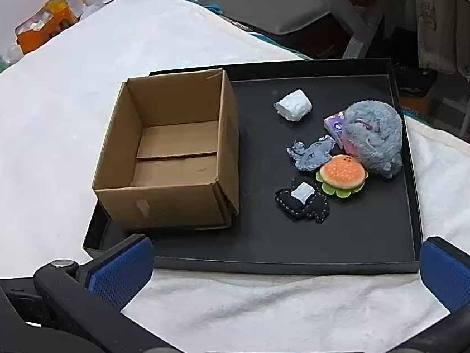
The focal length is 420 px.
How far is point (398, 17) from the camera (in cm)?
110.6
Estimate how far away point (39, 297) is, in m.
0.078
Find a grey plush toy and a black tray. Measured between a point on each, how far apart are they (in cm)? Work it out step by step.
Grey plush toy: pixel (372, 128), depth ≈ 51.9 cm
Black tray: pixel (372, 232), depth ≈ 49.2 cm
Offset across the image ≈ 12.6 cm
Depth offset = 51.9 − 49.2 = 2.7 cm
Distance = √(offset across the image² + depth offset²) = √(12.6² + 2.7²) = 12.9 cm
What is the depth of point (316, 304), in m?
0.435
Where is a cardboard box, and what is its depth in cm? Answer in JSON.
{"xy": [167, 166], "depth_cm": 57.9}
